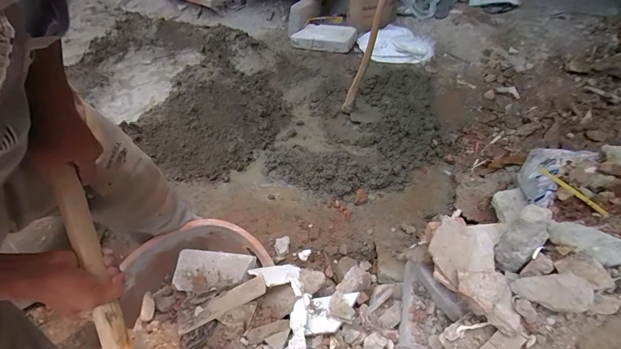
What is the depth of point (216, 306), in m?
0.720
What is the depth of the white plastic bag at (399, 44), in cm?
170.3
